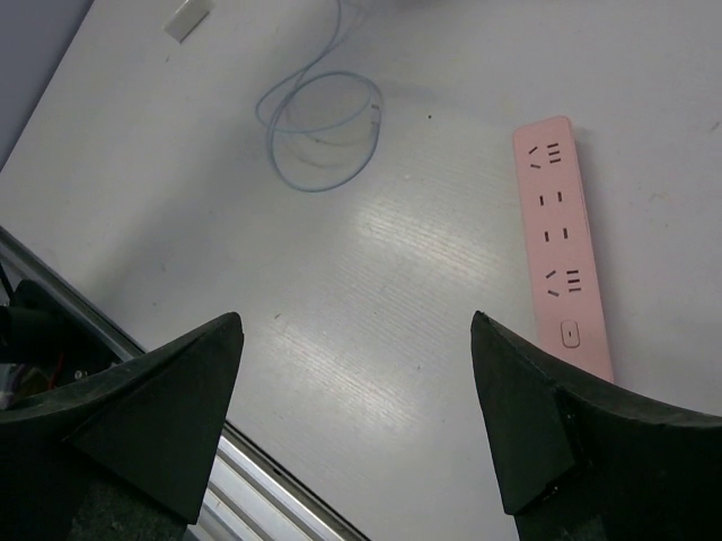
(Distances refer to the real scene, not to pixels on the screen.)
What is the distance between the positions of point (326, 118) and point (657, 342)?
35.1 centimetres

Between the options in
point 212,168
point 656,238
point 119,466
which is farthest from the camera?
point 212,168

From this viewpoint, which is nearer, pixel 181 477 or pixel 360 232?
pixel 181 477

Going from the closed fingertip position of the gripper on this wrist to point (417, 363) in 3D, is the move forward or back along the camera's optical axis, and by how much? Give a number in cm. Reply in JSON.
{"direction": "forward", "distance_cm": 21.6}

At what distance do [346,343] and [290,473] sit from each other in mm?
127

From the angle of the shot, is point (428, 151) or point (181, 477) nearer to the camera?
point (181, 477)

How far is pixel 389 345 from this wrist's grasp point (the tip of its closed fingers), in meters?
0.234

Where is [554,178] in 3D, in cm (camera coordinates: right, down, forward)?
(13.6, -6.6, 32.7)

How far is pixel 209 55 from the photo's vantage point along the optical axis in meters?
0.541

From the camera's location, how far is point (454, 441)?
0.342 metres

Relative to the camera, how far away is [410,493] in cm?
34.6

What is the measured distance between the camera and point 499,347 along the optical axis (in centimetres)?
11.4

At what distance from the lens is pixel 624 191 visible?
334mm

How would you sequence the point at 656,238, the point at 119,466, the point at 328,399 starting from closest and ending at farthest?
the point at 119,466
the point at 656,238
the point at 328,399

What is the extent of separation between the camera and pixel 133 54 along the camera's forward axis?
0.599 meters

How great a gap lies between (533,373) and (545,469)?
0.018 metres

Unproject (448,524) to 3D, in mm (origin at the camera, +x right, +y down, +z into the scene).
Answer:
(59, 193, 331)

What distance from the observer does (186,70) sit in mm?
551

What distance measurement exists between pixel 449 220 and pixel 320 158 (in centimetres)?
15.1

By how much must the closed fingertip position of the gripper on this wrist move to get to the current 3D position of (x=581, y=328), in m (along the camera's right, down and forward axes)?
(0.149, 0.022, 0.150)

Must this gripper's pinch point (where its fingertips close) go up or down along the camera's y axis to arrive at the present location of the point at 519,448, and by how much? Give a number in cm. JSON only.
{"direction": "down", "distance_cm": 2.2}

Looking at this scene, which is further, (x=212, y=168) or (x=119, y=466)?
(x=212, y=168)

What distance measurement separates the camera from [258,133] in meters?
0.484

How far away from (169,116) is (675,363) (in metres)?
0.576

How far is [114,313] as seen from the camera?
0.509m

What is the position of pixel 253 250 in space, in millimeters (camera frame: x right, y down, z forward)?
(-119, -18, 453)

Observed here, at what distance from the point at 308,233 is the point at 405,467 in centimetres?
22.6
